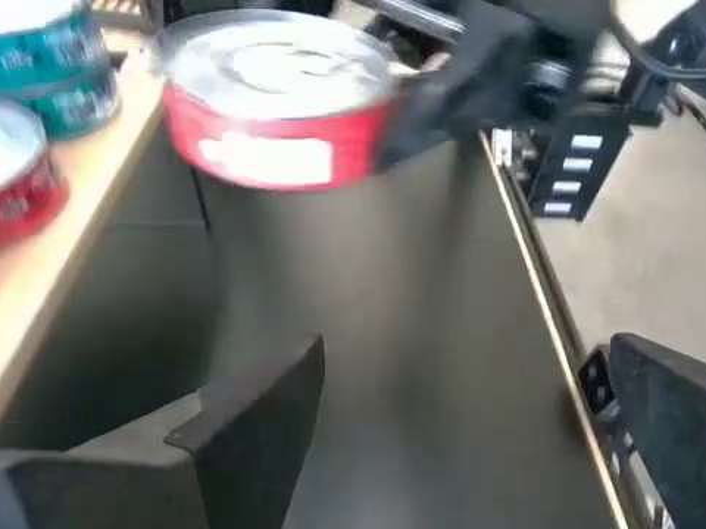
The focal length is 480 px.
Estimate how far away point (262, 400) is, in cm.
7.4
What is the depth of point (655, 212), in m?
1.957
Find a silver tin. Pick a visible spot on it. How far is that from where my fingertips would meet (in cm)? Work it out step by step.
Where the fingertips would meet: at (470, 352), depth ≈ 11.0 cm
Silver tin: at (272, 65), depth ≈ 17.4 cm
Ahead = object depth − fingertip depth = 17.4 − 11.0 = 6.4 cm
Right of the fingertips ≈ -6.7 cm
Down from the fingertips ≈ -9.4 cm
Distance = √(ahead² + right² + down²) = √(6.4² + (-6.7)² + (-9.4)²) = 13.2 cm
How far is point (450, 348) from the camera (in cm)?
40.0
